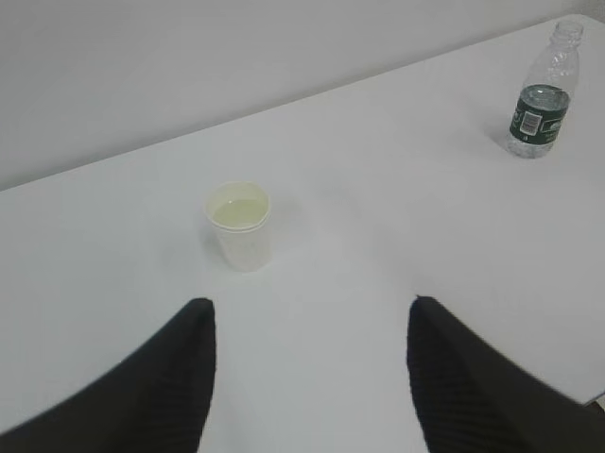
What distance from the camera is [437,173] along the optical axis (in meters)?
0.64

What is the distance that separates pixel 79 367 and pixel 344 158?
16.55 inches

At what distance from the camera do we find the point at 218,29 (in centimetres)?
66.2

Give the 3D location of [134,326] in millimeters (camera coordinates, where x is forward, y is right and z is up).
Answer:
(501, -180, -123)

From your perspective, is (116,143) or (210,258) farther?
(116,143)

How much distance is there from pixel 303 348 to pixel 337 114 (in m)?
0.41

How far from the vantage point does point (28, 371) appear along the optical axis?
471 mm

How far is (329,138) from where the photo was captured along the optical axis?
0.71 meters

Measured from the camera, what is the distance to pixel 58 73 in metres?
0.61

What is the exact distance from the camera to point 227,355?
18.46 inches

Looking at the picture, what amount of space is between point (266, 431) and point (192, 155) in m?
0.42

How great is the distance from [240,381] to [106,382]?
15.50 inches

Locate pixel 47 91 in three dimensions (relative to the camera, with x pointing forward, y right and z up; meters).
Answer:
(0.624, -0.339, 0.160)

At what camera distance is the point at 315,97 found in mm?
788

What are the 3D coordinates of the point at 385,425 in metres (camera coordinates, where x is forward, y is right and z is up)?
(0.413, 0.073, -0.189)

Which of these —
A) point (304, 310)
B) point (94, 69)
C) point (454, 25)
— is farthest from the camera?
point (454, 25)

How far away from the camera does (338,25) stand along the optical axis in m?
0.74

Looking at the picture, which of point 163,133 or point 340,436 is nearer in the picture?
point 340,436

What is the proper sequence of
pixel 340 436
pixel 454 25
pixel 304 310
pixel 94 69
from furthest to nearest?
pixel 454 25
pixel 94 69
pixel 304 310
pixel 340 436

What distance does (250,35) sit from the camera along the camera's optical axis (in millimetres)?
688

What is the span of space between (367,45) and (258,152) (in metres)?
0.28

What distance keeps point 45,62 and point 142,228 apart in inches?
9.62

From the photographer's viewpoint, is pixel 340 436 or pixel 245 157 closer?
pixel 340 436
